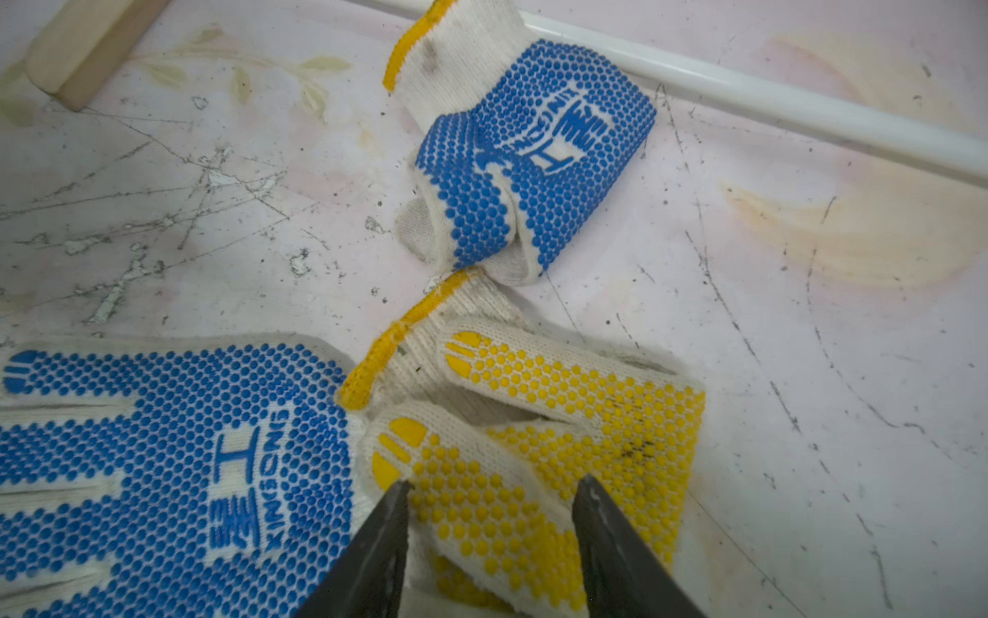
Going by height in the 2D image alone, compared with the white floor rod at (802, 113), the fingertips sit lower.
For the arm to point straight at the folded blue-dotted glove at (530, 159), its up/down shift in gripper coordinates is 3 inches up.
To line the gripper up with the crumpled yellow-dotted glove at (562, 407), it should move 1 inch to the right and 0 inches up.
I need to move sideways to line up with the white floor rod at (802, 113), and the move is 6 inches to the right.
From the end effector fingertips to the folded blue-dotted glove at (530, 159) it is 5 inches.
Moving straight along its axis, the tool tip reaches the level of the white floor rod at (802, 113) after 5 inches.
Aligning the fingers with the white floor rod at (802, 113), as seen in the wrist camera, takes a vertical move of 4 inches up.
